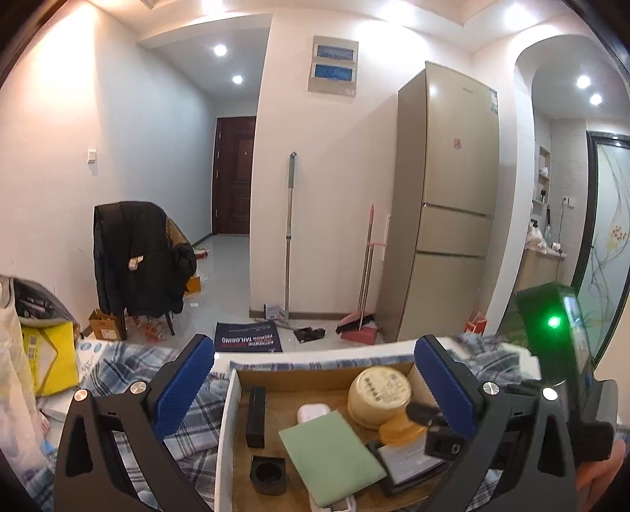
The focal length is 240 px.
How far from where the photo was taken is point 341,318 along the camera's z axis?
180.6 cm

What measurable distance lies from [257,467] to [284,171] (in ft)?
5.05

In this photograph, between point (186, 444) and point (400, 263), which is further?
point (400, 263)

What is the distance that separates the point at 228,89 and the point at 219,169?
4.795 ft

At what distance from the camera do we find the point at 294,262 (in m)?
1.65

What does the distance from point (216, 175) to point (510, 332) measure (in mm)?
4732

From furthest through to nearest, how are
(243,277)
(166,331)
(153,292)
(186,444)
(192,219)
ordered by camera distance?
(192,219) → (243,277) → (166,331) → (153,292) → (186,444)

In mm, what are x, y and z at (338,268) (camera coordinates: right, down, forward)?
(163, 19, 1681)

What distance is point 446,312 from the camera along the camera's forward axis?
4.334 ft

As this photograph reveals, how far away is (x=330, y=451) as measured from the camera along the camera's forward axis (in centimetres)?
18.1

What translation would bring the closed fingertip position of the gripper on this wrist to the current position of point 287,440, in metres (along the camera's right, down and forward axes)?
(-0.027, 0.137, 0.063)

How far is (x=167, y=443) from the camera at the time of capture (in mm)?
164

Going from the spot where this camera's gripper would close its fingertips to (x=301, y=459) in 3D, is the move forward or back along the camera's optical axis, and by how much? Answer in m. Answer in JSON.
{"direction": "forward", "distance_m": 0.043}

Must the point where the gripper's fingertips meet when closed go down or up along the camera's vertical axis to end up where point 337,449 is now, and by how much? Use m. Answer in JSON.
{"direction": "down", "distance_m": 0.142}

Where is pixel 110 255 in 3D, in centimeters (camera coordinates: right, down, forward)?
(-109.6, -5.7, 95.3)

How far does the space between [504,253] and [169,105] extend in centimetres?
351.3

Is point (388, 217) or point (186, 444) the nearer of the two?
point (186, 444)

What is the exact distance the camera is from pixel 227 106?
134.55 inches

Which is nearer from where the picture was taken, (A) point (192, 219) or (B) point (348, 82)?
(B) point (348, 82)

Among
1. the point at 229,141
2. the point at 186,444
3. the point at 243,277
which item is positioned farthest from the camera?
the point at 229,141

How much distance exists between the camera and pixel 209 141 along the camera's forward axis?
344.8 cm

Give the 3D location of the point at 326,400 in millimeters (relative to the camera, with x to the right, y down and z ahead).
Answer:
(14, 166, 267)

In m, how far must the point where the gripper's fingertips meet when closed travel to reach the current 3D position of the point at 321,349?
1.43

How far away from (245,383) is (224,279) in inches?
90.53

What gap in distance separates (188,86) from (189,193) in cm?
158.4

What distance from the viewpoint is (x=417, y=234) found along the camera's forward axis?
1174mm

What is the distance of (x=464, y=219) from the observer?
3.694 feet
